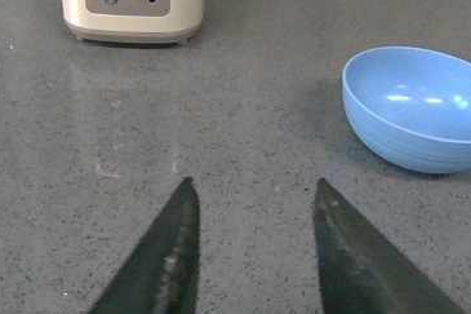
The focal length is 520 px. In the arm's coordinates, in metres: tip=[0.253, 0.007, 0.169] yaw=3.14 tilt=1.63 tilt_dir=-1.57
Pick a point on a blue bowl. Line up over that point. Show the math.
Blue bowl: at (426, 109)
Going straight down, the gripper lands: below the image
Error right in the image ~ 0.195 m
Error up in the image ~ 0.309 m
Image right, in the arm's axes = (cos(yaw), sin(yaw)) = (cos(3.14), sin(3.14)) = (-1.000, 0.002)
Image up, in the arm's axes = (-sin(yaw), cos(yaw)) = (-0.002, -1.000)
Move = error right * image right + error up * image up = 0.195 * (-1.000, 0.002) + 0.309 * (-0.002, -1.000) = (-0.196, -0.309) m
New position = tip + move = (0.253, 0.007) + (-0.196, -0.309) = (0.057, -0.302) m
Length of the move = sqrt((-0.196)**2 + (-0.309)**2) = 0.366 m
Lined up already (within 0.02 m)? 0.366 >= 0.02, so no
